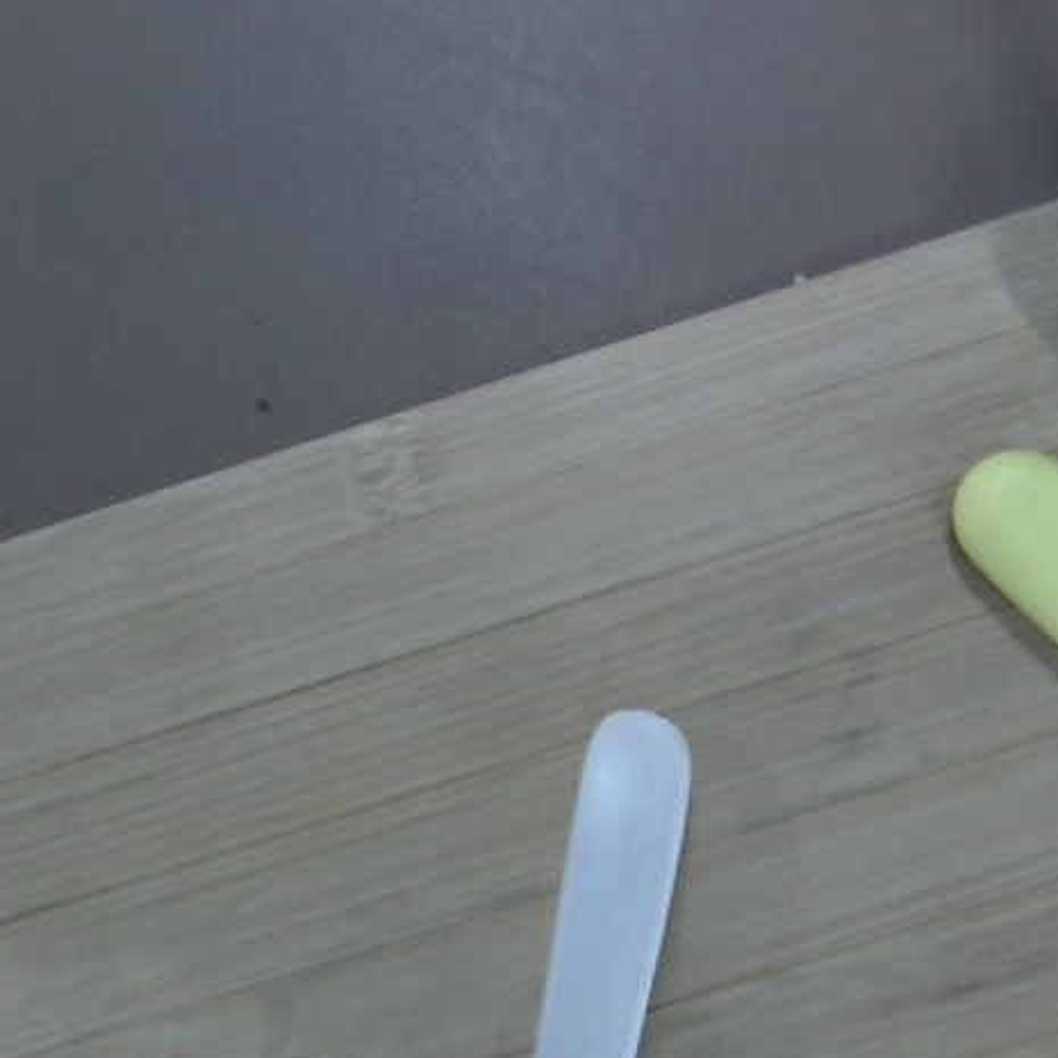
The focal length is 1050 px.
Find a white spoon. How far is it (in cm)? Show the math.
Location: (631, 808)
Endpoints: (563, 886), (668, 905)
Size in pixels = √((668 − 563)² + (905 − 886)²) = 107 px
Real size ≈ 1.7 cm
Depth = focal length × real size / size in pixels = 1050 × 1.7 / 107 = 16.7 cm
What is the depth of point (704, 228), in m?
0.204
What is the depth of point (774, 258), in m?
0.203
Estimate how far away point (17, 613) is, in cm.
18.5
